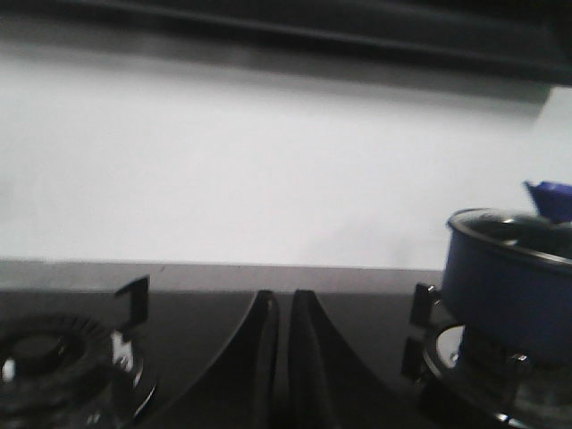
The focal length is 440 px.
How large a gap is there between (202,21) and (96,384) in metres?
0.368

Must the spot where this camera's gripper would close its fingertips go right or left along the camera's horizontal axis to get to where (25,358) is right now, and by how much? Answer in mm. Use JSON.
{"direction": "left", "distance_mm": 184}

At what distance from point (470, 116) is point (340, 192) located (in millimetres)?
219

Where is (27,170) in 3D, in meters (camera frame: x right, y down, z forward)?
(-0.322, -0.033, 0.553)

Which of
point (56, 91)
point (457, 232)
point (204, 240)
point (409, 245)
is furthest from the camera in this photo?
point (409, 245)

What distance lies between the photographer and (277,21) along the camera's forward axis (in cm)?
50.1

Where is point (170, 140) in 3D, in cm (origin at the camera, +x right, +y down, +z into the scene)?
(-15.1, -7.3, 57.4)

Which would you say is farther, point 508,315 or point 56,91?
point 56,91

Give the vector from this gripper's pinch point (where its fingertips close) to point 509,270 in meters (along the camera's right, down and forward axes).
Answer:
(0.172, 0.024, 0.226)

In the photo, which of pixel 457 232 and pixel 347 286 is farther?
pixel 347 286

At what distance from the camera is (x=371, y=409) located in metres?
0.066

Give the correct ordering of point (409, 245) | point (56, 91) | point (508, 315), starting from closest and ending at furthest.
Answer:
point (508, 315) < point (56, 91) < point (409, 245)

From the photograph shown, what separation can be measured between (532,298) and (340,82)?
36.4 cm

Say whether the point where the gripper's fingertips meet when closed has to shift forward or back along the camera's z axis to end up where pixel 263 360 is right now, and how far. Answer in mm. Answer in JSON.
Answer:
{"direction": "back", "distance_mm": 37}

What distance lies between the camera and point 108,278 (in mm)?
538

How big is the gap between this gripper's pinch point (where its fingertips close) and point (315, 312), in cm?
2.1

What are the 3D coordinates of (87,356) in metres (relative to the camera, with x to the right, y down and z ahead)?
(-0.148, 0.118, 0.331)

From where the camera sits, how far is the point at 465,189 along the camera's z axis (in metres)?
0.668

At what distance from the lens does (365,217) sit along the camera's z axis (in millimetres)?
652

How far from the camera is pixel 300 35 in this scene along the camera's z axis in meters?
0.506

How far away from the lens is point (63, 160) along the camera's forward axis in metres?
0.557

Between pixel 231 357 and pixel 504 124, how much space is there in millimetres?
677

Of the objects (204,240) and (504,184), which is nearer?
(204,240)

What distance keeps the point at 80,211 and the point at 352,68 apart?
0.404 metres

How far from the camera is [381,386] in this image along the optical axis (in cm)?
7.3

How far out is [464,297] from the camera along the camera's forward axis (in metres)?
0.381

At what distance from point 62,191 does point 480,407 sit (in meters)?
0.518
